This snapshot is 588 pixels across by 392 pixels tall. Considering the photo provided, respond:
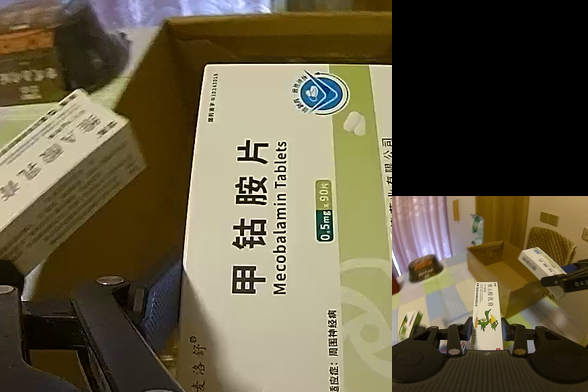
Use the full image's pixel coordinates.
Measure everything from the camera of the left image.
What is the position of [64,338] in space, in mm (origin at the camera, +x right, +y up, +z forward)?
(-25, -27, 90)

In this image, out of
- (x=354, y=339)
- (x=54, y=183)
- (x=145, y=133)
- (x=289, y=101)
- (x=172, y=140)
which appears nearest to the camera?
(x=354, y=339)

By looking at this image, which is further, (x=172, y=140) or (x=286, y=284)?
(x=172, y=140)

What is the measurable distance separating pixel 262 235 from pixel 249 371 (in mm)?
36

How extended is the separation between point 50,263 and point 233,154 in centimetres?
14.6

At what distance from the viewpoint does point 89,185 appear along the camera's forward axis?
0.18 meters

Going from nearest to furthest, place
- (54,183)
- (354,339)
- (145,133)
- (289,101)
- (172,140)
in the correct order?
(354,339)
(289,101)
(54,183)
(145,133)
(172,140)

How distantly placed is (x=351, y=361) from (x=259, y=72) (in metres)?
0.09

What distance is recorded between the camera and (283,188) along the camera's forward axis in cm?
13.6

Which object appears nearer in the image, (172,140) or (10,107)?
(172,140)

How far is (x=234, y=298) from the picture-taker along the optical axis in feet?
0.41

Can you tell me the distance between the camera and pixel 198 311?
126 millimetres

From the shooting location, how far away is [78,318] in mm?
87

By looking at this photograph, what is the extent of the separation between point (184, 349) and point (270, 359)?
0.02m

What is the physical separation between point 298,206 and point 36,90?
1.639 feet

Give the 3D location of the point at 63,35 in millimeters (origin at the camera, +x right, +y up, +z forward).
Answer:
(-154, 173, 531)

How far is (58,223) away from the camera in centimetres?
18.3

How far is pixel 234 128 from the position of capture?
148 mm

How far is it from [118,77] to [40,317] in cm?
52.0

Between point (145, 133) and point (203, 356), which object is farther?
point (145, 133)

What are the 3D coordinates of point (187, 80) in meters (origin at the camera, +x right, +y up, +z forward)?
(-0.009, 0.101, 0.438)

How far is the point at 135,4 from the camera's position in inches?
59.94

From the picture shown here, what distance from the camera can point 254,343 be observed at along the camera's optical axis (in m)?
0.12
